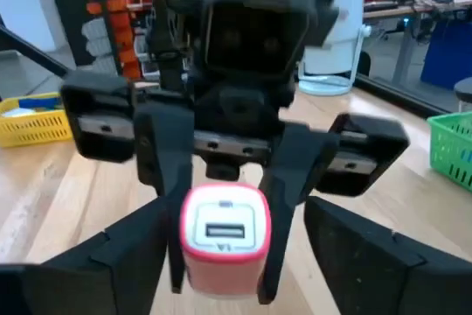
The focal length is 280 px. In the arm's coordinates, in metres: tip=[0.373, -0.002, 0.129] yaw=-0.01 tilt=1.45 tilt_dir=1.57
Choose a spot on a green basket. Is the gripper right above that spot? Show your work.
Green basket: at (457, 152)
Spot straight below the gripper: below the image
Offset right in the image ~ 0.229 m
Offset up in the image ~ 0.164 m
Image right, in the arm's axes = (cos(yaw), sin(yaw)) = (cos(-0.01), sin(-0.01)) = (1.000, -0.010)
Image up, in the arm's axes = (-sin(yaw), cos(yaw)) = (0.010, 1.000)
Move = offset right * image right + offset up * image up = 0.229 * (1.000, -0.010) + 0.164 * (0.010, 1.000) = (0.231, 0.162) m
Target = tip + move = (0.373, -0.002) + (0.231, 0.162) = (0.604, 0.160) m
Length of the move = sqrt(0.231**2 + 0.162**2) = 0.282 m
Lined up (within 0.02 m)? 0.282 >= 0.02, so no
